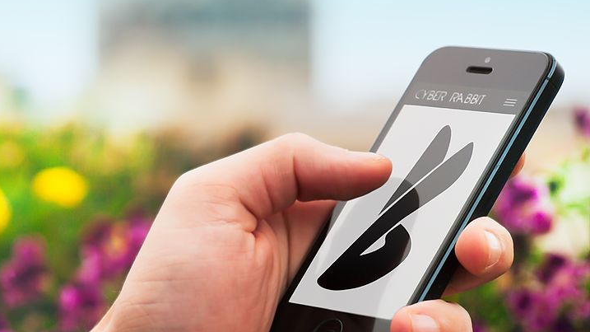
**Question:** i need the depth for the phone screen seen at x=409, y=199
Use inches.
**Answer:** 17.5 inches.

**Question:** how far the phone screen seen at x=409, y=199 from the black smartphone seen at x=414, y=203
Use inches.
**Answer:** 0.1 inches.

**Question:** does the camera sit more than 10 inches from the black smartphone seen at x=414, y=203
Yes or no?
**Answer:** Yes.

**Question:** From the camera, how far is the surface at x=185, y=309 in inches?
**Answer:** 16.6 inches.

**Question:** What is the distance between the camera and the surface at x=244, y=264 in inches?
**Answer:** 17.0 inches.

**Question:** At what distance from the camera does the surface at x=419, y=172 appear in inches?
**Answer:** 17.6 inches.

